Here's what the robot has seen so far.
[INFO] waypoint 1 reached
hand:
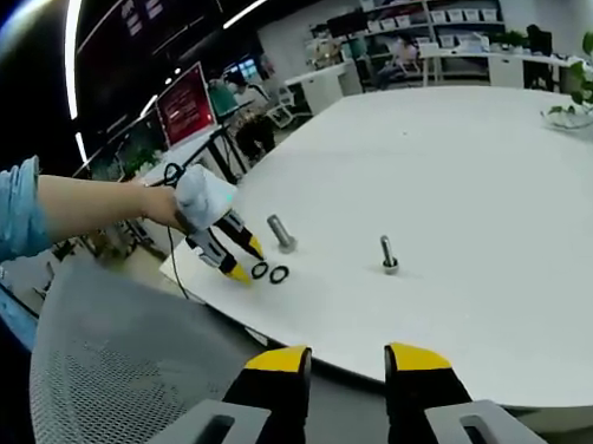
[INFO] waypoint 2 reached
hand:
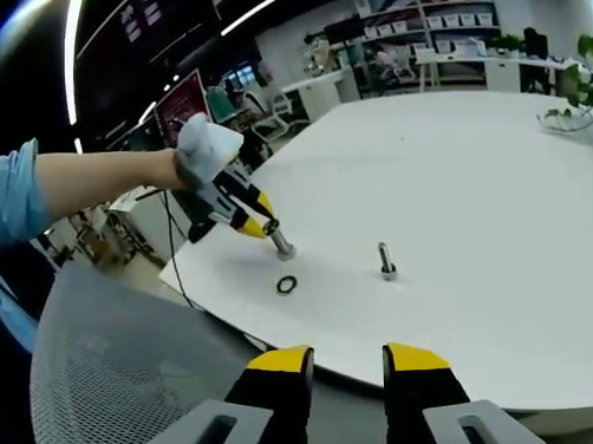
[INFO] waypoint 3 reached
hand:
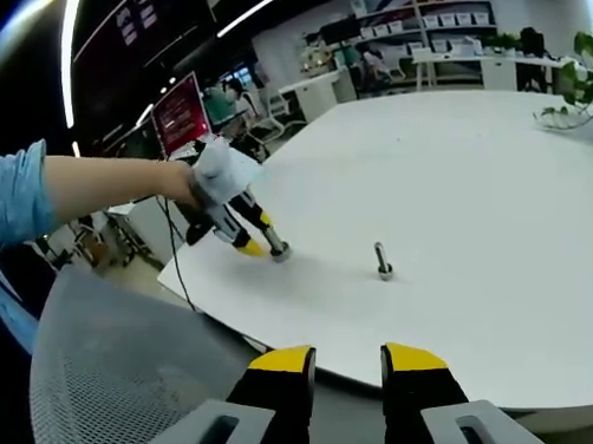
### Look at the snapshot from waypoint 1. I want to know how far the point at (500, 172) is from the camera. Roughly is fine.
Relative to the camera, the point at (500, 172) sits at a depth of 35 cm.

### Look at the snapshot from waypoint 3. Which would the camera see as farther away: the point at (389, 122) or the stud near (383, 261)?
Of the point at (389, 122) and the stud near (383, 261), the one with the larger depth is the point at (389, 122).

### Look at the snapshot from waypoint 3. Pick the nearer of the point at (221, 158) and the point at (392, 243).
From the camera's viewpoint, the closer of the point at (221, 158) and the point at (392, 243) is the point at (221, 158).

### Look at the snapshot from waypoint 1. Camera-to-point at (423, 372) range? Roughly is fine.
Relative to the camera, the point at (423, 372) sits at a depth of 7 cm.

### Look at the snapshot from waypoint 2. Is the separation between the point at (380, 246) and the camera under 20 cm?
Nope.

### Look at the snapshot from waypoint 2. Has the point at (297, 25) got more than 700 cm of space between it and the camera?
Nope.

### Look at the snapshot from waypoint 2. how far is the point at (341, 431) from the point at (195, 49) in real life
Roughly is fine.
The real-world distance between the point at (195, 49) and the point at (341, 431) is approximately 622 cm.

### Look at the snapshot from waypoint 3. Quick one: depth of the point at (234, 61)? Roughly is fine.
The distance between the lens and the point at (234, 61) is 483 cm.

